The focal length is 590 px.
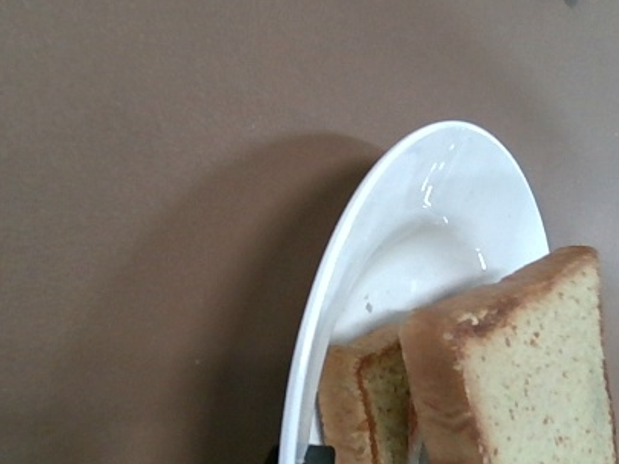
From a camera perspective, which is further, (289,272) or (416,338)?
(289,272)

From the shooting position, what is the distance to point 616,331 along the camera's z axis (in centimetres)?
55.7

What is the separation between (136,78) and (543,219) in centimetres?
30.2

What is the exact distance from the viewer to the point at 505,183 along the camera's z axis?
233 mm

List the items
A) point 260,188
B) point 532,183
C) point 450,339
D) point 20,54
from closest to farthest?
point 20,54
point 450,339
point 260,188
point 532,183

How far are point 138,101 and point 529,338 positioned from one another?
0.419ft

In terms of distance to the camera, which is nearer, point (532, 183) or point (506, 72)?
point (506, 72)

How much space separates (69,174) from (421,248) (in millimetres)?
135

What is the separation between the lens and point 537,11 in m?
0.359

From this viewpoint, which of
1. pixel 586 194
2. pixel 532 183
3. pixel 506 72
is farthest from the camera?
pixel 586 194

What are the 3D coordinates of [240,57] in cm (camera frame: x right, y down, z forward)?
(-1.9, -4.9, 16.7)

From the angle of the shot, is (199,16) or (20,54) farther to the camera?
(199,16)

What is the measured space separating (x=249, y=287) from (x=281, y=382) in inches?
1.30

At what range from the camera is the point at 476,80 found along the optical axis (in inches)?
11.42

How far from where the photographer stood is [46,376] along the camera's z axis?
0.124 meters

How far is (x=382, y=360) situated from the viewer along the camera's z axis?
0.168 meters

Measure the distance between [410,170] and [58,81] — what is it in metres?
0.104

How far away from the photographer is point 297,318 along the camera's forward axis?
186 millimetres

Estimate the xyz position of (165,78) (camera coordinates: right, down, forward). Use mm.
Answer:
(-35, -38, 148)

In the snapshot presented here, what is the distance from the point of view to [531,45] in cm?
35.0

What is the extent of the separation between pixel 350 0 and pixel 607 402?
0.580 ft

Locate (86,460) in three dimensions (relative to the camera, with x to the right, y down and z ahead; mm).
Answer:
(-50, 51, 131)

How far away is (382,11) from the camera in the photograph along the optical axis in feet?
0.733
